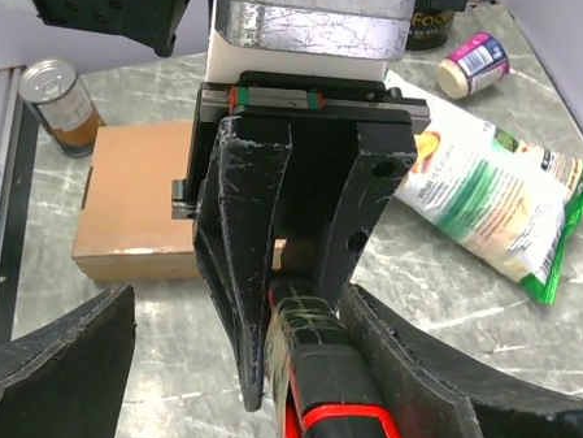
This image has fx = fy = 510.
Comparing how far the tin can @ x=62, y=98 and the green-and-white snack bag @ x=492, y=203 are from the camera, the nearer is the green-and-white snack bag.
The z-distance from the camera to the surface at x=500, y=208 is 51.6 cm.
The surface at x=462, y=164 appears at a camera distance of 52.5 cm.
In camera coordinates, the surface at x=473, y=393 has a depth of 7.6 cm.
The distance from the tin can @ x=62, y=98 to the green-and-white snack bag @ x=492, y=203 is 49.8 cm.
From the viewpoint, the surface at x=523, y=68 is farther than the surface at x=531, y=315 by approximately 18.1 cm.
The photo places the surface at x=484, y=306 at a depth of 54.7 cm.
Measured from the camera, the surface at x=179, y=73 is 75.5 cm away.
